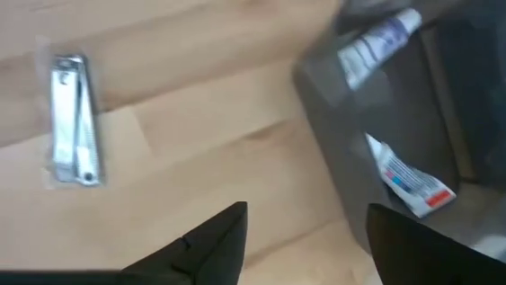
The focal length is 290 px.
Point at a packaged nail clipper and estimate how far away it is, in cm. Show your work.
Pixel: (74, 120)
Endpoints: (64, 47), (74, 187)
Size in pixels = √((74 - 64)² + (187 - 47)²) = 140 px
Real size ≈ 8.8 cm
Depth = focal length · real size / size in pixels = 290 · 8.8 / 140 = 18.2 cm
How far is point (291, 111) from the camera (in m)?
0.225
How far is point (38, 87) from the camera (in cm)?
17.5
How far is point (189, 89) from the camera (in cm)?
20.2
